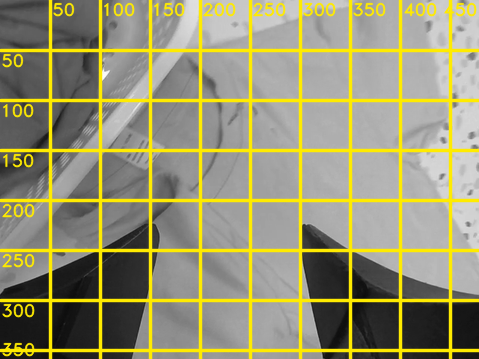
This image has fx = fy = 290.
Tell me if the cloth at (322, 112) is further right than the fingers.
yes
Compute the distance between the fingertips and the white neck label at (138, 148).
127 mm
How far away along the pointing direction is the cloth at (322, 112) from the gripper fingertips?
185 mm
